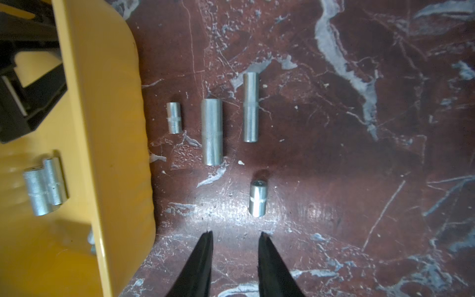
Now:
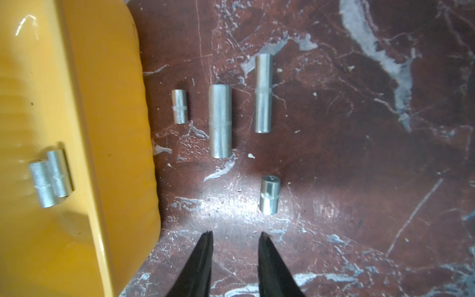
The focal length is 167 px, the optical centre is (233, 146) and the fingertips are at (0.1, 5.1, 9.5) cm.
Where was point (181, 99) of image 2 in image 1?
[176, 111]
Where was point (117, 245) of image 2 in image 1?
[115, 249]
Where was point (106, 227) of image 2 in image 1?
[107, 231]
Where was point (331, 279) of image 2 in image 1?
[315, 275]
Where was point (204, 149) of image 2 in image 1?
[197, 156]
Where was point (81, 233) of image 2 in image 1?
[73, 241]
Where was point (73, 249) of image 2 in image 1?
[64, 256]
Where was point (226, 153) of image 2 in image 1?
[218, 161]
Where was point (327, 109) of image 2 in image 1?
[307, 120]
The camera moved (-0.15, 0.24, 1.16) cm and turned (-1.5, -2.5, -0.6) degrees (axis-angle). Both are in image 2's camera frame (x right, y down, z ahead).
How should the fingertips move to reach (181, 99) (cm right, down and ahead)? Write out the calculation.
In image 1: (176, 111)
Lens distortion: small
Without the rotation = (176, 111) rotated by (1.5, 2.5, 0.6) degrees = (184, 106)
Disparity in y = 106 - 99 = 7 px, too small to triangulate
Depth by eye ~ 12.8 cm
Right of the camera ~ -4.0 cm
Down from the camera ~ -3.3 cm
Offset = (right, down, depth) - fingertips = (-4.0, -3.3, 12.8) - (0.1, 5.1, 9.5) = (-4.1, -8.4, 3.3) cm
Would the fingertips close on that exact spot? no
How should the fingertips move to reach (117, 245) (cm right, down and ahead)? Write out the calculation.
In image 1: (115, 249)
Lens distortion: small
Without the rotation = (115, 249) rotated by (1.5, 2.5, 0.6) degrees = (126, 239)
Disparity in x = 126 - 117 = 9 px, too small to triangulate
Depth by eye ~ 10.8 cm
Right of the camera ~ -7.5 cm
Down from the camera ~ 6.0 cm
Offset = (right, down, depth) - fingertips = (-7.5, 6.0, 10.8) - (0.1, 5.1, 9.5) = (-7.6, 0.9, 1.3) cm
Would the fingertips close on that exact spot? no
